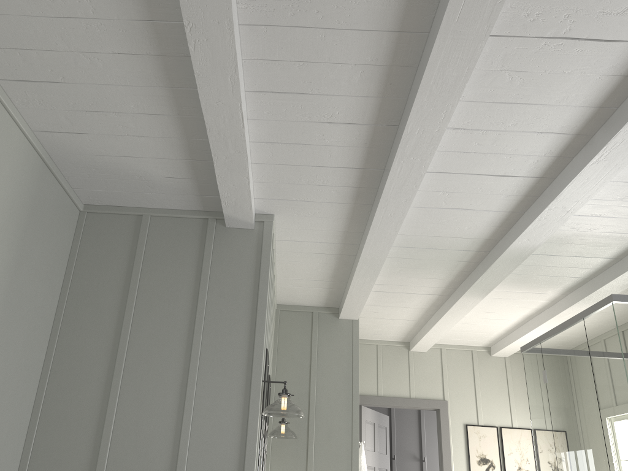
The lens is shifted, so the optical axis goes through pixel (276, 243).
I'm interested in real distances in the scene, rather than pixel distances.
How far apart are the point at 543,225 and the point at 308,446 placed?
255 centimetres

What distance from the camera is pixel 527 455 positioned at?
530 cm

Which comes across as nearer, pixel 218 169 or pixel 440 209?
pixel 218 169

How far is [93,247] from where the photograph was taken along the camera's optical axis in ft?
10.5

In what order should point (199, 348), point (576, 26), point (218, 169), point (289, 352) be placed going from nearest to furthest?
point (576, 26) < point (218, 169) < point (199, 348) < point (289, 352)

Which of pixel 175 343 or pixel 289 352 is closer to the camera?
pixel 175 343

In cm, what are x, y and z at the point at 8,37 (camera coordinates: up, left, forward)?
(79, 102, 207)

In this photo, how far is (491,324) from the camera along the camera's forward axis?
16.5 ft

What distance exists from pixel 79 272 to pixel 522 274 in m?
2.99

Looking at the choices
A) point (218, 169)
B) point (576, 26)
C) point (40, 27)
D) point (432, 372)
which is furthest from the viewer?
point (432, 372)

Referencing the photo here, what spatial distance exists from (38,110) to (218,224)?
46.6 inches

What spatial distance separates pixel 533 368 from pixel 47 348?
3221 mm

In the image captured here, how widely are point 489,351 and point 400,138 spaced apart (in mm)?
4109

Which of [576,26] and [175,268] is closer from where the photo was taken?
[576,26]

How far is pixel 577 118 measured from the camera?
228cm

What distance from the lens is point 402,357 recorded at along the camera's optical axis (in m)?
5.72

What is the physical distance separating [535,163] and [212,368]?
6.35ft

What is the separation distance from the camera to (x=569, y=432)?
3.32 metres

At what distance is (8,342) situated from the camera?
8.35 ft

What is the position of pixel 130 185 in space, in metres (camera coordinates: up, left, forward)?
(0.33, 0.82, 3.06)

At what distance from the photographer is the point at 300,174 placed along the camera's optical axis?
9.31 feet

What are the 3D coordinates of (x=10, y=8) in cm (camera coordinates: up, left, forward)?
(84, 95, 194)

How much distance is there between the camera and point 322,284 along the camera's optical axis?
14.2ft
